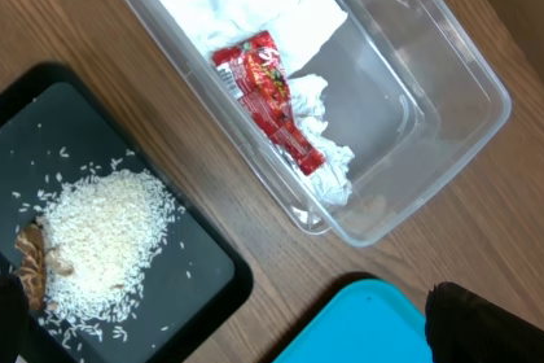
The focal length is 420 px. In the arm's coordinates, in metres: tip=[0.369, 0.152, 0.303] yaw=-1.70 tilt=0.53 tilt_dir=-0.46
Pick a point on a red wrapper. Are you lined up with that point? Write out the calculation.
Red wrapper: at (249, 64)
Going straight down, the gripper lands at: (169, 199)
Gap right in the image ≈ 0.068 m
Gap up in the image ≈ 0.123 m
Image right, in the arm's axes = (cos(yaw), sin(yaw)) = (cos(-1.70), sin(-1.70)) = (-0.129, -0.992)
Image up, in the arm's axes = (-sin(yaw), cos(yaw)) = (0.992, -0.129)
Move = gap right × image right + gap up × image up = 0.068 × (-0.129, -0.992) + 0.123 × (0.992, -0.129) = (0.113, -0.083) m
Goal = tip + move = (0.369, 0.152) + (0.113, -0.083) = (0.482, 0.069) m
Length of the move = √(0.113² + (-0.083)²) = 0.140 m
Lined up (within 0.02 m)? 0.140 ≥ 0.02, so no
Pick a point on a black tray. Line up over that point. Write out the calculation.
Black tray: at (44, 117)
Going straight down, the gripper lands at: (169, 199)
Gap right in the image ≈ -0.114 m
Gap up in the image ≈ 0.075 m
Image right, in the arm's axes = (cos(yaw), sin(yaw)) = (cos(-1.70), sin(-1.70)) = (-0.129, -0.992)
Image up, in the arm's axes = (-sin(yaw), cos(yaw)) = (0.992, -0.129)
Move = gap right × image right + gap up × image up = -0.114 × (-0.129, -0.992) + 0.075 × (0.992, -0.129) = (0.089, 0.103) m
Goal = tip + move = (0.369, 0.152) + (0.089, 0.103) = (0.458, 0.255) m
Length of the move = √(0.089² + 0.103²) = 0.136 m
Lined up to begin with (within 0.02 m)? 0.136 ≥ 0.02, so no
